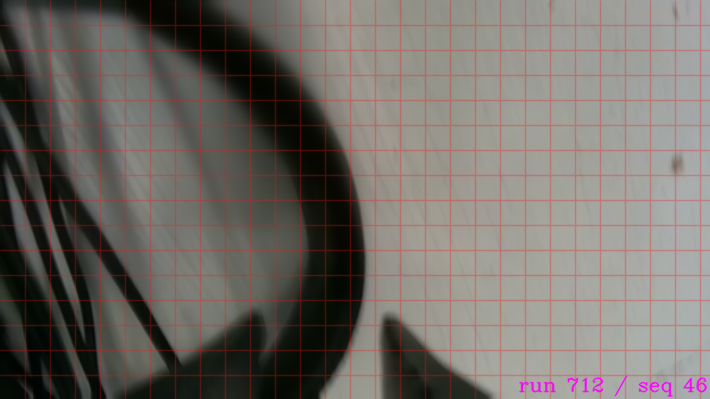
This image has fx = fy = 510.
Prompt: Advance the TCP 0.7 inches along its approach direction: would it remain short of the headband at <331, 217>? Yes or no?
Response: Yes.

